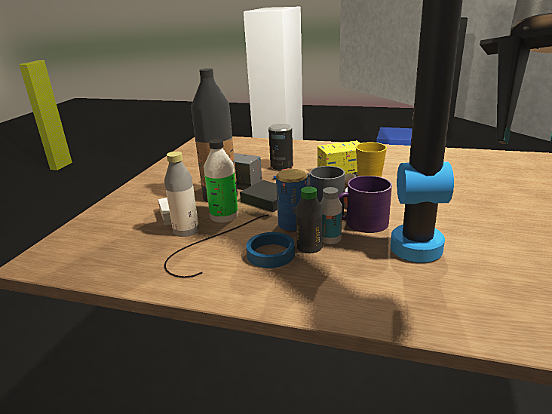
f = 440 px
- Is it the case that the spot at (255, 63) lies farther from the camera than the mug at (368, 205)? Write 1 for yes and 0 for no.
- 1
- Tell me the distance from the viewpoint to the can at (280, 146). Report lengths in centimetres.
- Maybe 122.7 cm.
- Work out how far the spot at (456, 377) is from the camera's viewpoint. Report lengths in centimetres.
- It's about 164.8 cm away.
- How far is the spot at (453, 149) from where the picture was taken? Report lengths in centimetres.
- The spot at (453, 149) sits about 136.1 cm away.
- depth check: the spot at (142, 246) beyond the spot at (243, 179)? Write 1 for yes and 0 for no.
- 0
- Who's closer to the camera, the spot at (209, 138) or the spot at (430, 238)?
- Going with the spot at (430, 238).
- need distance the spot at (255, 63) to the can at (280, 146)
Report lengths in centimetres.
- Straight line: 144.3 cm.
